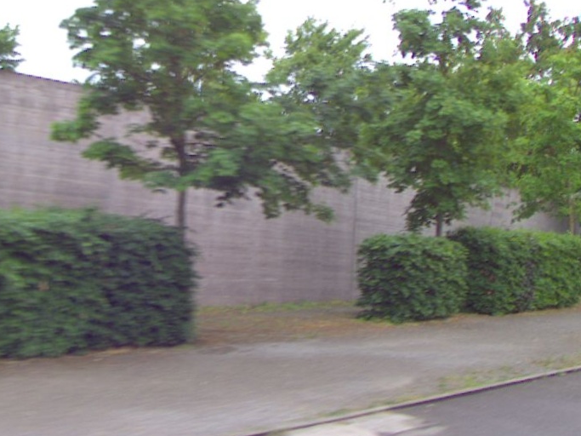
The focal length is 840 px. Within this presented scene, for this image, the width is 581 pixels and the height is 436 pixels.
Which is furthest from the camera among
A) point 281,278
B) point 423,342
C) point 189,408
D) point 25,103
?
point 281,278

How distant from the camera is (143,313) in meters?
11.2

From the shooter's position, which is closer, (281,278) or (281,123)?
(281,123)

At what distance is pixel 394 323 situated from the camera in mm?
16335

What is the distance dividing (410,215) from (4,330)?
12267 millimetres

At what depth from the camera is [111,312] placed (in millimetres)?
10764

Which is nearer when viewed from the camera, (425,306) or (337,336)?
(337,336)

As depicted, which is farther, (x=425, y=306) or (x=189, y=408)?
(x=425, y=306)

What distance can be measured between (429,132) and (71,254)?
1157 centimetres

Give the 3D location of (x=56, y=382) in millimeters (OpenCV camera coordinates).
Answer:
(-2352, 1603, 8244)

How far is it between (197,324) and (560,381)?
6.18m

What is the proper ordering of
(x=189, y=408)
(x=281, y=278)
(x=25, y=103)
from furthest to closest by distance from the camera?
(x=281, y=278)
(x=25, y=103)
(x=189, y=408)

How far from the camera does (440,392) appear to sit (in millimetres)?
9034

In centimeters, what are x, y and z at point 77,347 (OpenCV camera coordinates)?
(-268, 158, 1039)

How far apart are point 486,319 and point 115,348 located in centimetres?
951

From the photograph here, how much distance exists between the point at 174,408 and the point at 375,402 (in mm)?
1956

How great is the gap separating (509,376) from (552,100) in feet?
53.7

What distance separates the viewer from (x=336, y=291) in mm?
21676

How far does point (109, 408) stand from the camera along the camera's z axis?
23.0 feet

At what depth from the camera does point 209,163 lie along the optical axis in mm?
11166

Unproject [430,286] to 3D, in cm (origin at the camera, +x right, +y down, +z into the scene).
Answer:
(267, 133, 1745)

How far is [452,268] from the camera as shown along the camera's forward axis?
17990 millimetres

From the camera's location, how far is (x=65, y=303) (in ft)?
33.2
